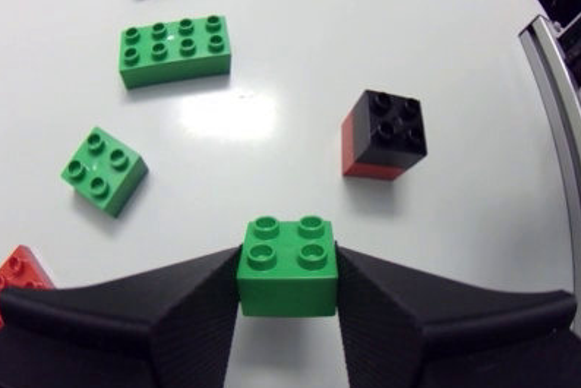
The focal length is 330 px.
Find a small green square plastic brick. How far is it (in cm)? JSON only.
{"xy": [289, 273], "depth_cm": 10.2}
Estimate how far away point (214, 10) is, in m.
0.21
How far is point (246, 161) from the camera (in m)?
0.17
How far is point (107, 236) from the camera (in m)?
0.15
